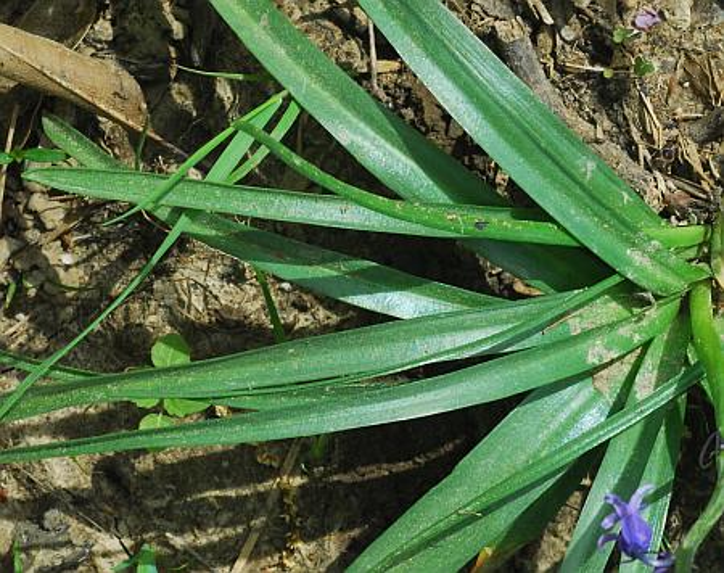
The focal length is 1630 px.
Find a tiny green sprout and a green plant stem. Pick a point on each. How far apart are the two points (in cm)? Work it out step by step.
Tiny green sprout: at (171, 406), depth ≈ 53.5 cm
Green plant stem: at (271, 306), depth ≈ 51.2 cm
Difference in the image plane ≈ 4.7 cm
Depth difference = 53.5 − 51.2 = 2.3 cm
Straight-line distance = √(difference in the image plane² + depth difference²) = √(4.7² + 2.3²) = 5.2 cm
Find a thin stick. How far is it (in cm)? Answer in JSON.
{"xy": [372, 58], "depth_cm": 52.6}
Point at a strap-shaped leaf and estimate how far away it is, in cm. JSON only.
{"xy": [303, 206], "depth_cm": 46.1}
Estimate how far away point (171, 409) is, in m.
0.534
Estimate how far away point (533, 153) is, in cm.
46.3
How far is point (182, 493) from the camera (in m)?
0.554
